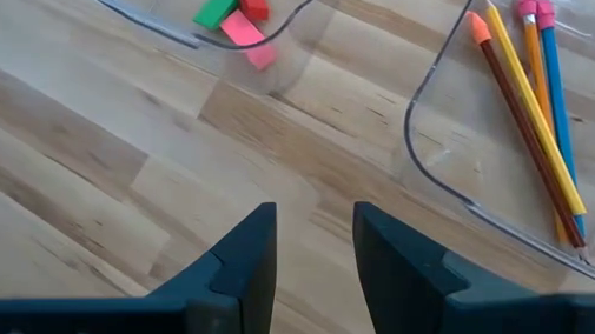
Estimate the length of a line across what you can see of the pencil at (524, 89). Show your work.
True size: about 16.4 cm
Edge pixels: (487, 6), (580, 213)
Apparent size = sqrt((580 - 487)^2 + (213 - 6)^2) = 227 px
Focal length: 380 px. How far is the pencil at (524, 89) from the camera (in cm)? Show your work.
Depth = focal length * true size / apparent size = 380 * 16.4 / 227 = 27.5 cm
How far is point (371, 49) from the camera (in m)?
0.310
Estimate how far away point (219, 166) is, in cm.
30.5
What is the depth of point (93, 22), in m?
0.344
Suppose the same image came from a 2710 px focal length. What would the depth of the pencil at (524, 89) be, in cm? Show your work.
Depth = focal length * true size / apparent size = 2710 * 16.4 / 227 = 195.8 cm
